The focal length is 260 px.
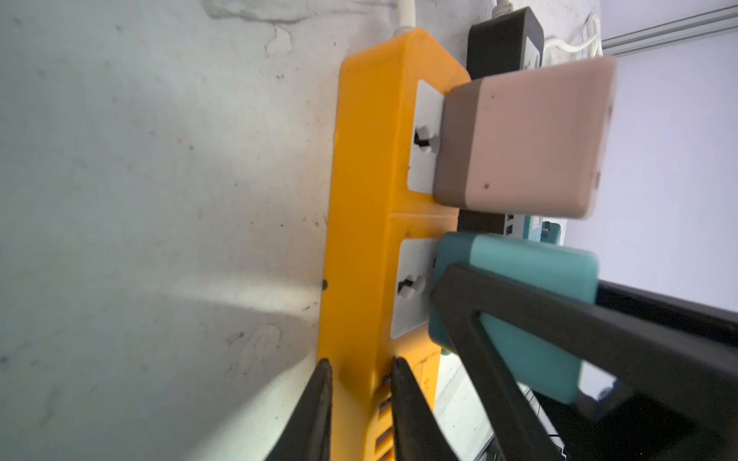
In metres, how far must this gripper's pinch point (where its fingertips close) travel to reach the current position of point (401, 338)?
0.02

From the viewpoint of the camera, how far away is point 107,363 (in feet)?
0.21

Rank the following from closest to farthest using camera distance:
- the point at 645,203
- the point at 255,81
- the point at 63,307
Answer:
the point at 63,307 → the point at 255,81 → the point at 645,203

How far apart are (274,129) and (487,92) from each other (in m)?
0.07

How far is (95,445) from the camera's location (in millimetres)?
63

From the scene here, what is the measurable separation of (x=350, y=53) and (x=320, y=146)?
0.04m

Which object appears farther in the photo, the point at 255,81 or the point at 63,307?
the point at 255,81

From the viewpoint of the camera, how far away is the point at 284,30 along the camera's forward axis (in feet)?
0.27

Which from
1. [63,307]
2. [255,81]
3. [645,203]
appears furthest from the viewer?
[645,203]

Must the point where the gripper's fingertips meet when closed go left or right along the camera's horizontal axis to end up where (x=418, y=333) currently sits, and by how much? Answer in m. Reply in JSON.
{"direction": "right", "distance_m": 0.023}

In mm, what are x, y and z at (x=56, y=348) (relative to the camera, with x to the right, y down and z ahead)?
(-67, 25, 56)

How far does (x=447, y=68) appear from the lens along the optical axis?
0.308ft

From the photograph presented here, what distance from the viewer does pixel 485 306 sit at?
7.7 cm

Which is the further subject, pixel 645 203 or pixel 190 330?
pixel 645 203

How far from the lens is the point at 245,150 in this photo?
0.258ft

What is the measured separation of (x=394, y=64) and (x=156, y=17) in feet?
0.20

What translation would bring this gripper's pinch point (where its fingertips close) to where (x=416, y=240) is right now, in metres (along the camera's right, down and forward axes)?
(0.020, -0.046, 0.001)

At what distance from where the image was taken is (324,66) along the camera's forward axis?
0.09 m

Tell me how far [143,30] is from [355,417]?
0.399 ft

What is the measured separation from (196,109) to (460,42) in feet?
0.51

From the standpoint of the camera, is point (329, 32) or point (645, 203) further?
point (645, 203)

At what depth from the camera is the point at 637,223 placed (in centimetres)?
56.7

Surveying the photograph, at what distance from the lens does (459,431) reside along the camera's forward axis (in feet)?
0.82

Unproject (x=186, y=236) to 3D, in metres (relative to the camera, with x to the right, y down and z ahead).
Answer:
(-0.048, 0.002, 0.071)

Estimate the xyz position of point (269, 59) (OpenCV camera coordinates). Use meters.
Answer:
(-0.029, -0.048, 0.080)

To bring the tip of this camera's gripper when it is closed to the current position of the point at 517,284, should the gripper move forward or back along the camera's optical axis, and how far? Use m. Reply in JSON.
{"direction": "back", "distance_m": 0.021}

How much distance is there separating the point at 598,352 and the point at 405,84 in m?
0.08
